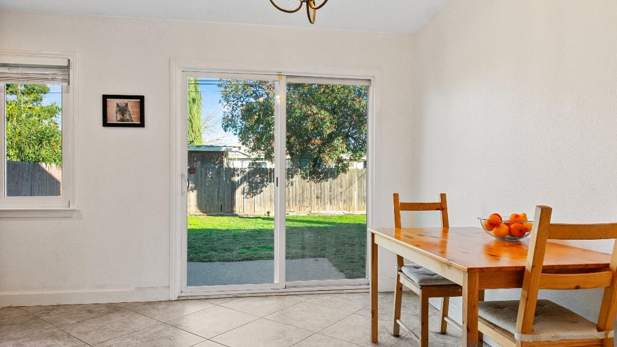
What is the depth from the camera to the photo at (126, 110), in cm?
323.1
